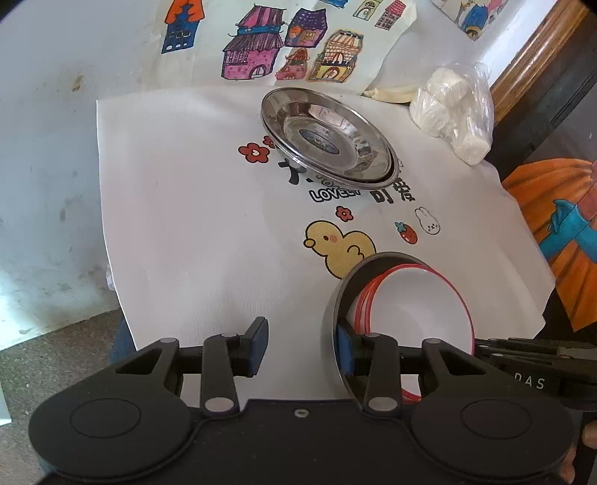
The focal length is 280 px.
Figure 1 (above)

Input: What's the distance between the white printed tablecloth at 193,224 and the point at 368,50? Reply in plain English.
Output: The distance of the white printed tablecloth at 193,224 from the point at 368,50 is about 39.5 centimetres.
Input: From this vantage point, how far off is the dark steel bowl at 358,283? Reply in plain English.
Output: From where the picture was taken, the dark steel bowl at 358,283 is about 16.4 centimetres away.
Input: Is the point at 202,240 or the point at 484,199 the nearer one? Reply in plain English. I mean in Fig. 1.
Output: Out of the point at 202,240 and the point at 484,199, closest to the camera is the point at 202,240.
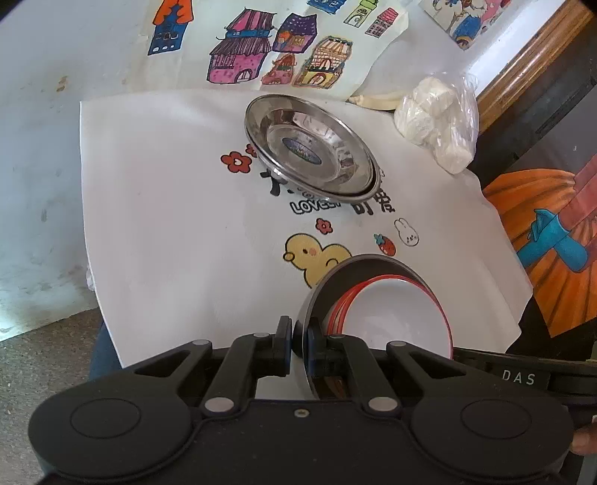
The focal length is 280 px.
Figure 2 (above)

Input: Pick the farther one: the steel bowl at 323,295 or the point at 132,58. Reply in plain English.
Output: Between the steel bowl at 323,295 and the point at 132,58, the greater distance from the camera belongs to the point at 132,58.
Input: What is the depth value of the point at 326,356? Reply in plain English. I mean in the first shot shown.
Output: The depth of the point at 326,356 is 18.9 centimetres.
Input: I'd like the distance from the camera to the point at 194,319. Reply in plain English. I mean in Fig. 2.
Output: The distance from the camera to the point at 194,319 comes out to 17.6 centimetres.
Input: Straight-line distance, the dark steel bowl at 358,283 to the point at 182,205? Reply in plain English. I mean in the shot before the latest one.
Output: The vector from the dark steel bowl at 358,283 to the point at 182,205 has a length of 14.5 centimetres.
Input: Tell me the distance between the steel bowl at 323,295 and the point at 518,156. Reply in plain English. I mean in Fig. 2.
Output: Measured in 3D, the distance from the steel bowl at 323,295 to the point at 518,156 is 90.0 centimetres.
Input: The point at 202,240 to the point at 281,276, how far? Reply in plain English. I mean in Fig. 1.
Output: The point at 202,240 and the point at 281,276 are 6.5 centimetres apart.
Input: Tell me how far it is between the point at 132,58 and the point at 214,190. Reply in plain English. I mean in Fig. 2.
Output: distance from the point at 132,58 to the point at 214,190 is roughly 18.8 centimetres
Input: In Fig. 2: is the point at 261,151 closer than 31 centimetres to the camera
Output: Yes
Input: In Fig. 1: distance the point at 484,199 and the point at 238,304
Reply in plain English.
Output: A string stretched from the point at 484,199 to the point at 238,304 would measure 48.8 centimetres.
